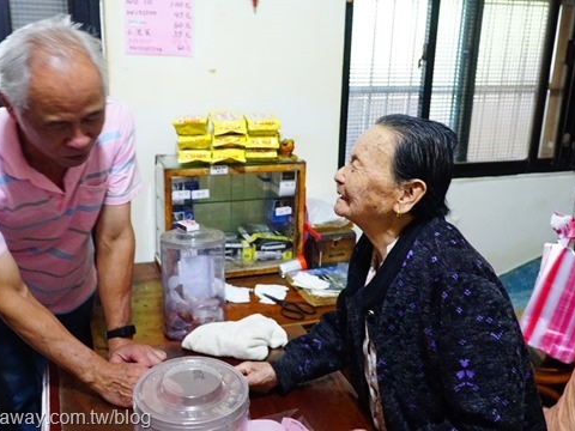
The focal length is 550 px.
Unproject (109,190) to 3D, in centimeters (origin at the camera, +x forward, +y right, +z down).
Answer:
(143, -47, -6)

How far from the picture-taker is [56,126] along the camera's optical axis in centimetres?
106

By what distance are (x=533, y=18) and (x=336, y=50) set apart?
45.3 inches

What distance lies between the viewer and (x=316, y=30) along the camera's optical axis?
222cm

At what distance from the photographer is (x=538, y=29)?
2.77m

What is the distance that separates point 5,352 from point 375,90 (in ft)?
5.97

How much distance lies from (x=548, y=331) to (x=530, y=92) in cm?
176

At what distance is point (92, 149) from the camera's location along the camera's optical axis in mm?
1272

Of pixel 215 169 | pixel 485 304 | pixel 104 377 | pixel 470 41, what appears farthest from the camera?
pixel 470 41

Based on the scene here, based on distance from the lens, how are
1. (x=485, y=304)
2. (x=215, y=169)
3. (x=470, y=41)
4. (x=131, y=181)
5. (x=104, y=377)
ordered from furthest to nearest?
(x=470, y=41), (x=215, y=169), (x=131, y=181), (x=104, y=377), (x=485, y=304)

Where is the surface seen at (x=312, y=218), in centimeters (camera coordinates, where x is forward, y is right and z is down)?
(217, 10, 1)

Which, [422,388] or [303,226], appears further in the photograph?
[303,226]

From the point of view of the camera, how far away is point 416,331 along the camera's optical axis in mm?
1019

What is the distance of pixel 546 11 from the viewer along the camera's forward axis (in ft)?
8.99

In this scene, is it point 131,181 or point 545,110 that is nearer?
point 131,181

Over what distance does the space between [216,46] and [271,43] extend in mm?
225

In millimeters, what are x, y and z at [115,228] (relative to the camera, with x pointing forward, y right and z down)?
(1469, -466, 34)

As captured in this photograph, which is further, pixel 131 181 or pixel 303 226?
pixel 303 226

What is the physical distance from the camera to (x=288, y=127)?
2.29m

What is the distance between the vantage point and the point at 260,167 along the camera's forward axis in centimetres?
195

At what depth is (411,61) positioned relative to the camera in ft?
8.36

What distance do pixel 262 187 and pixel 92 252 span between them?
2.47ft

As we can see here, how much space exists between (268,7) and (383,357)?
5.07 ft
